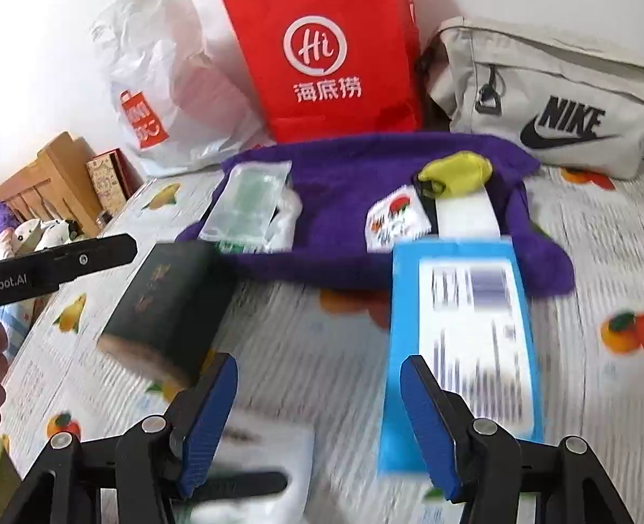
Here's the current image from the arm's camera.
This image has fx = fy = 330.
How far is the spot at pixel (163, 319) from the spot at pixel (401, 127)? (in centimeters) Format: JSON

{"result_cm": 37}

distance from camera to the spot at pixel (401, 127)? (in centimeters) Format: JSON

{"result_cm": 41}

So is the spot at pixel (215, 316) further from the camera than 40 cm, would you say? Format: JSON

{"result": false}

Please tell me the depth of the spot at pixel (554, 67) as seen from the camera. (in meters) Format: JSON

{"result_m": 0.27}

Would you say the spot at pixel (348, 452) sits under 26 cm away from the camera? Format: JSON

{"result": true}

